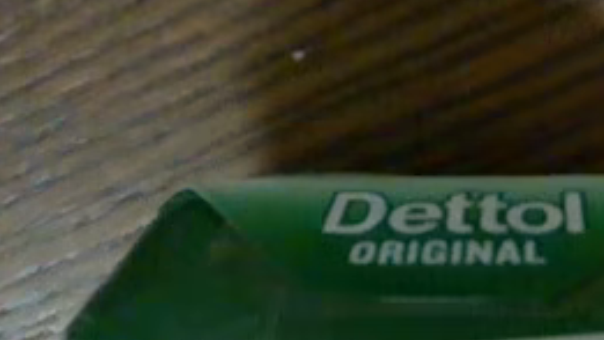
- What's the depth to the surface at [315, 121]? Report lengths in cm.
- 7.6 cm
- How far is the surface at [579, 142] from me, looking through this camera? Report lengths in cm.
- 7.1 cm
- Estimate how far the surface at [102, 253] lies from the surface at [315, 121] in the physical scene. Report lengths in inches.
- 1.1 in
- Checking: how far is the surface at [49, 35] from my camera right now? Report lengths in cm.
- 7.8 cm
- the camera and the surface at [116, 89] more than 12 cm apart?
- no
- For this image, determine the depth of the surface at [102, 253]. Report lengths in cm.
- 8.8 cm
